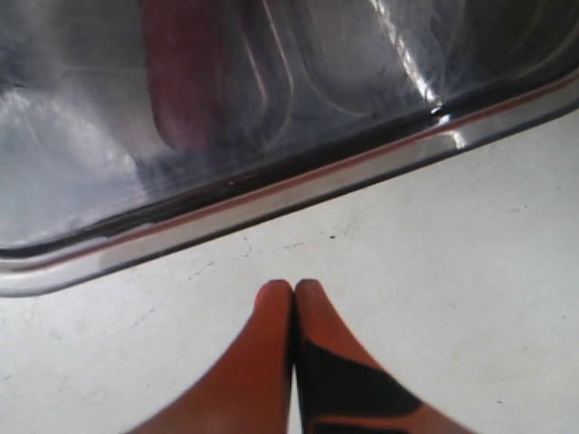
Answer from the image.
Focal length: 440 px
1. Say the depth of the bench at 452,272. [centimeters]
The bench at 452,272 is at a depth of 19.6 centimeters.
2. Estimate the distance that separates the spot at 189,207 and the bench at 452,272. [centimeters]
The spot at 189,207 and the bench at 452,272 sit about 11.9 centimeters from each other.
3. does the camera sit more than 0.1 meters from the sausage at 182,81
Yes.
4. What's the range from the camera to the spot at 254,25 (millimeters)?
From the lens, the spot at 254,25 is about 185 millimeters away.
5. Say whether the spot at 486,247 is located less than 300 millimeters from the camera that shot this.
Yes.
